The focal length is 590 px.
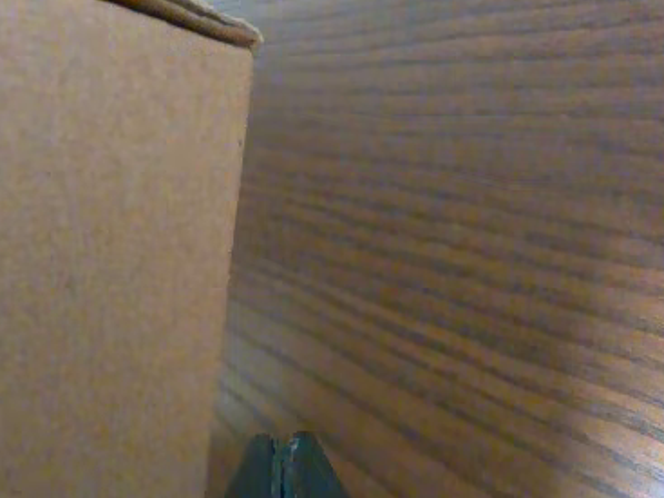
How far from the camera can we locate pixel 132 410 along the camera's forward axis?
0.067 meters

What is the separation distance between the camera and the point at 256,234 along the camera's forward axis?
213 mm

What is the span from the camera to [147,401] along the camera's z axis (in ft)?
0.224

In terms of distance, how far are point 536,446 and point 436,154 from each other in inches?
2.98

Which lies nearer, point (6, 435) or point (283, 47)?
point (6, 435)

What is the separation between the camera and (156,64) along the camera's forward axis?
0.064m

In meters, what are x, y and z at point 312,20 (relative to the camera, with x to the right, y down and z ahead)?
(-0.007, -0.075, 0.196)

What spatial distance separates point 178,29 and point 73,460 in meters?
0.050

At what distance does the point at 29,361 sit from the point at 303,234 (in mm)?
141

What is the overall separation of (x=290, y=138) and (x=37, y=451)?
155 millimetres

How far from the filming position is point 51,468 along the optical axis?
60 mm

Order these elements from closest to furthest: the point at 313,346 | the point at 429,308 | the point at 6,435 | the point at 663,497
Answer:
the point at 6,435 < the point at 663,497 < the point at 429,308 < the point at 313,346

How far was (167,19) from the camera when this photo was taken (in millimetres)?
64

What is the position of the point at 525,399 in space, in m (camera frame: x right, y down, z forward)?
(0.045, 0.035, 0.140)

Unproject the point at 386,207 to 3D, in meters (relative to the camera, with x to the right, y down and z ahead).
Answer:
(0.015, -0.012, 0.171)

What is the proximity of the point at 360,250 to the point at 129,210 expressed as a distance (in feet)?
0.388

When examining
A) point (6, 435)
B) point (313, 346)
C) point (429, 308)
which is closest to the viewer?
point (6, 435)

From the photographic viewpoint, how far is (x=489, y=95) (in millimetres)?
150

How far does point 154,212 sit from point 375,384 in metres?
0.119

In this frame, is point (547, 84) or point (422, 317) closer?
point (547, 84)

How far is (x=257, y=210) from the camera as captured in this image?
0.212m

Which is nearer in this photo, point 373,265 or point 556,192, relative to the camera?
point 556,192

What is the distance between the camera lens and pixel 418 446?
0.526ft
